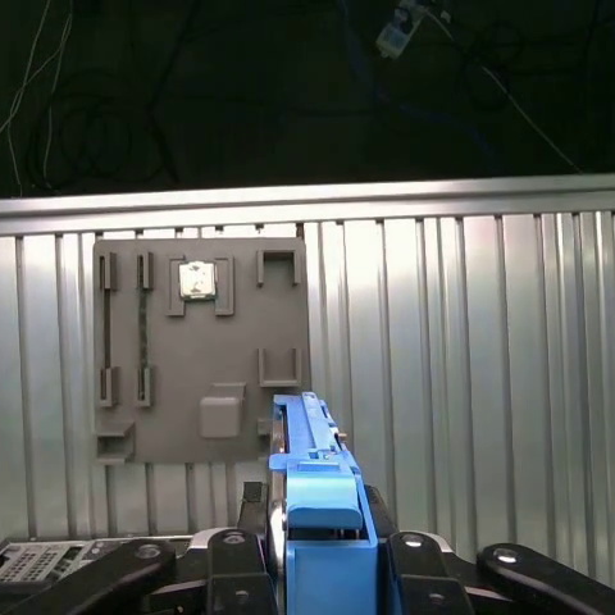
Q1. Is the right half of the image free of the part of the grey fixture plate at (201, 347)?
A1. Yes

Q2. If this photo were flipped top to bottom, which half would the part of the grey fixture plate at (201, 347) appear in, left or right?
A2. Left

